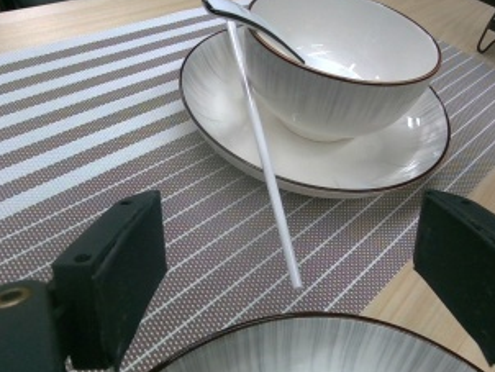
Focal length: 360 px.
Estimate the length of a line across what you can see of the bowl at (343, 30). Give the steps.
Physical size ~ 10.6 cm
Edges: (248, 66), (438, 66)
Apparent size = 438 - 248 = 190 px
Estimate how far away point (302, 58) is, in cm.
21.5
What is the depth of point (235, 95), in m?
0.26
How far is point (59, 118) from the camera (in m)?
0.23
